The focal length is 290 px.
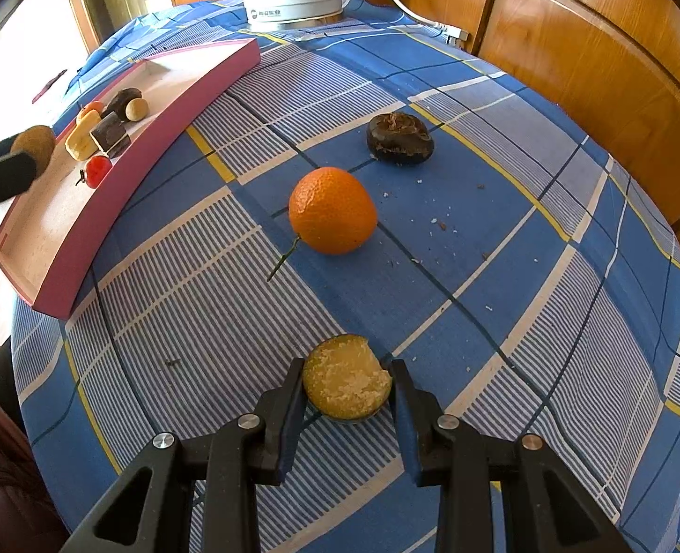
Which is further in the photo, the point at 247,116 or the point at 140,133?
the point at 247,116

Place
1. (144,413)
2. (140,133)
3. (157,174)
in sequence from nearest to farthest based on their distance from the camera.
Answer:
(144,413), (140,133), (157,174)

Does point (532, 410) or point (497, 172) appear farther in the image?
point (497, 172)

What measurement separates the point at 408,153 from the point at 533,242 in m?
0.098

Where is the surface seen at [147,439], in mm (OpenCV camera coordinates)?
(-96, 78, 101)

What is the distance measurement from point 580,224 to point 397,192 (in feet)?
0.501

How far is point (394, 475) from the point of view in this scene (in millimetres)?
102

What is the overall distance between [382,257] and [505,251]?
0.255 feet

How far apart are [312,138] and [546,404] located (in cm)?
22.0

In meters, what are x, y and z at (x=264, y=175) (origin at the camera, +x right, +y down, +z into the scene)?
(-0.047, -0.063, 0.168)

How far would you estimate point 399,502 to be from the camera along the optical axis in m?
0.096

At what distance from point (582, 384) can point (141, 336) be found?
0.824ft

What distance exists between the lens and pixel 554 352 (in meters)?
0.126

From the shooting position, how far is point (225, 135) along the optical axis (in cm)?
18.4

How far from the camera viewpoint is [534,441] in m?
0.059

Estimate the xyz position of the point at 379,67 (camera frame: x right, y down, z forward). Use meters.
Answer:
(0.038, -0.211, 0.232)

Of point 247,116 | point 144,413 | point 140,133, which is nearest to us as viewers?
point 144,413

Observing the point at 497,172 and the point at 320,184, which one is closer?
the point at 320,184

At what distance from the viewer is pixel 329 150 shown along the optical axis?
0.586ft

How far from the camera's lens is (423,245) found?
0.152m

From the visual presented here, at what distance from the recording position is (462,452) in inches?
2.38

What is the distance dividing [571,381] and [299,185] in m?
0.183

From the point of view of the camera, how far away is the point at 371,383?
0.099 metres
